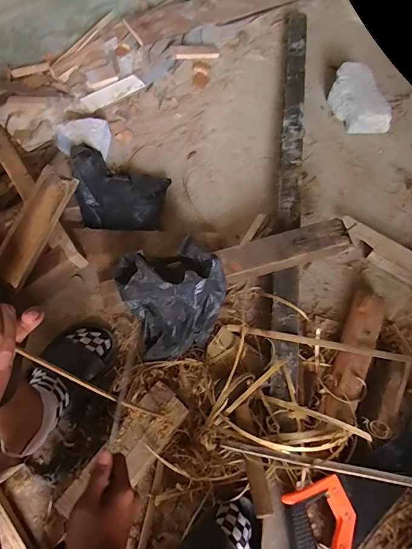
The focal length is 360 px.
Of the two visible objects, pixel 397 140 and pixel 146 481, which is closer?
pixel 146 481

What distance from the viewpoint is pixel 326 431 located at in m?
0.627

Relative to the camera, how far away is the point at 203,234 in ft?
2.602

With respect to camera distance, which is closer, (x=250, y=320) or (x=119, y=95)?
(x=250, y=320)

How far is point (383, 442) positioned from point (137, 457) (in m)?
0.420

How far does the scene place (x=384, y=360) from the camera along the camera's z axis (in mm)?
702

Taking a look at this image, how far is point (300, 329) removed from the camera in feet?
2.475

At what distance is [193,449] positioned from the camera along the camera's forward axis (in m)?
0.621

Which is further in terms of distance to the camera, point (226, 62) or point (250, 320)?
point (226, 62)

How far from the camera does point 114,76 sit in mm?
1017

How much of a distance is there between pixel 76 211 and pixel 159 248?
0.235 m

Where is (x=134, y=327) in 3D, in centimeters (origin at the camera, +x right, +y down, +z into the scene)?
(-14.8, 11.0, 74.1)

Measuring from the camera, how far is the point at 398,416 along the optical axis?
678 mm

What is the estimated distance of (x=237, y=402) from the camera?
24.93 inches

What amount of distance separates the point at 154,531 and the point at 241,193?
28.69 inches

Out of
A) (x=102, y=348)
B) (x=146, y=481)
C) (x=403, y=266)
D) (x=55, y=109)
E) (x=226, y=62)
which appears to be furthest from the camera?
(x=226, y=62)

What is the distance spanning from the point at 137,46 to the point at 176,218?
0.591m

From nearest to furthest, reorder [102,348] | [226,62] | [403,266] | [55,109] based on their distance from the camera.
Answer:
[102,348] → [403,266] → [55,109] → [226,62]

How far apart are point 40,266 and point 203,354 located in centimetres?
36.2

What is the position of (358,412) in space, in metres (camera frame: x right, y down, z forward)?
(0.284, 0.257, 0.666)

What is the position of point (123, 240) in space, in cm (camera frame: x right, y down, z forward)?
(-18.1, -7.4, 78.9)

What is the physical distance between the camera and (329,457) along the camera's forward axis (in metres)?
0.588

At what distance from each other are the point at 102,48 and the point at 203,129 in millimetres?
424
